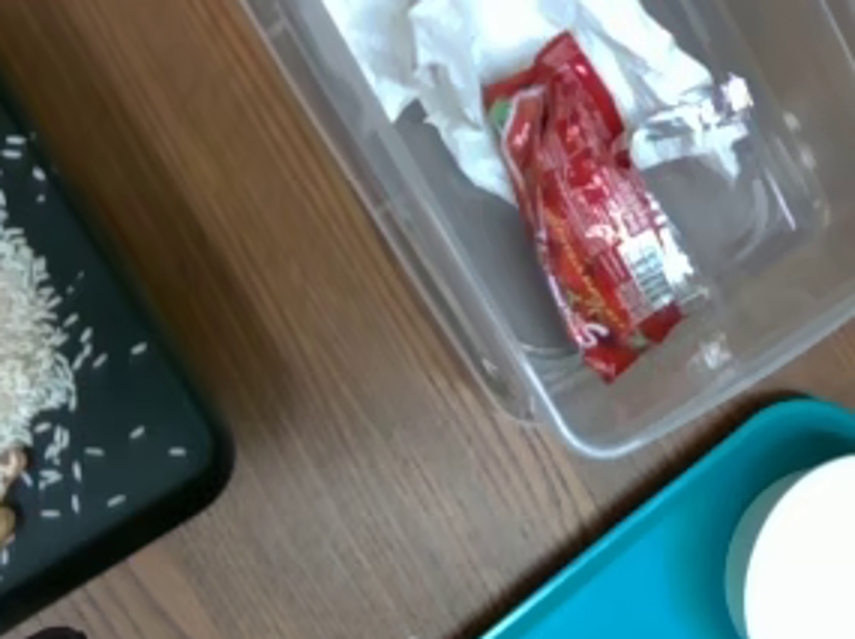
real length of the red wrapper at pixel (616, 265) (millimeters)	125
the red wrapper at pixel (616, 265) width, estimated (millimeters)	51
